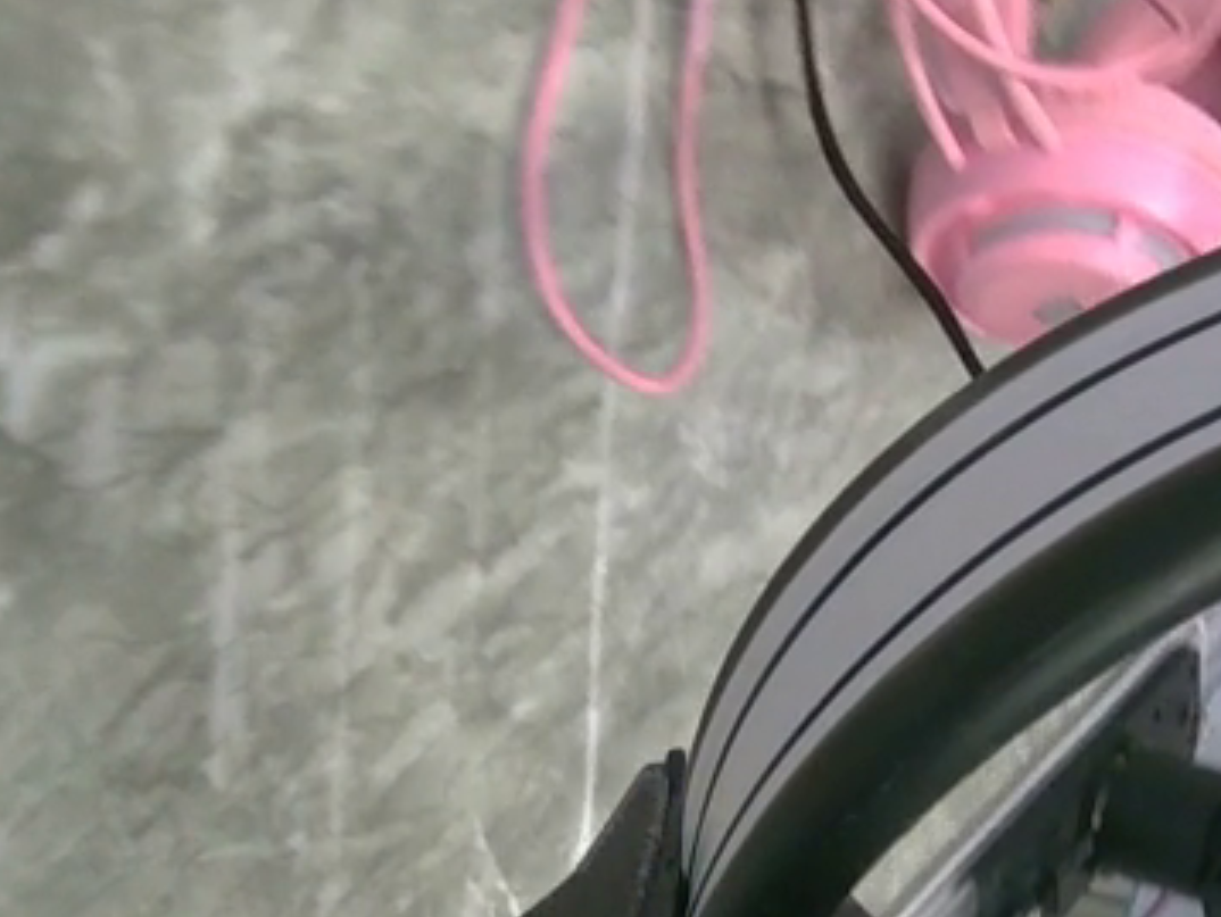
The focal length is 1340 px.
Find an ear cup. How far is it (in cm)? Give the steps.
Position in the image: (1035, 236)
Endpoints: (930, 269), (1218, 127)
Apparent size = sqrt((1218 - 930)^2 + (269 - 127)^2) = 321 px
Actual size ≈ 8.9 cm
Distance from the camera = focal length * actual size / apparent size = 1340 * 8.9 / 321 = 37.2 cm
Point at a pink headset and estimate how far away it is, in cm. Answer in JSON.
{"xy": [1103, 168], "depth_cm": 35.7}
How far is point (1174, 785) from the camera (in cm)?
59.6
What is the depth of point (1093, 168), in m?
0.358
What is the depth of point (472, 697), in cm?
33.0
